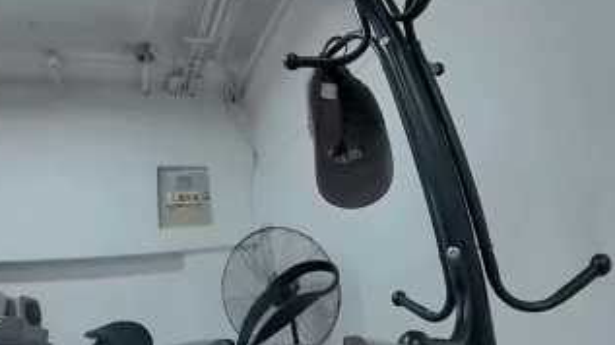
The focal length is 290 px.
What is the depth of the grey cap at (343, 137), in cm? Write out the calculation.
True size ≈ 13.6 cm
Edge pixels: (312, 141), (387, 132)
Apparent size = √((387 − 312)² + (141 − 132)²) = 76 px
Depth = focal length × true size ÷ apparent size = 290 × 13.6 ÷ 76 = 51.9 cm
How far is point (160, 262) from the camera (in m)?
2.354
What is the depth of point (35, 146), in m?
2.119
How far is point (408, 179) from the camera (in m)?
1.328
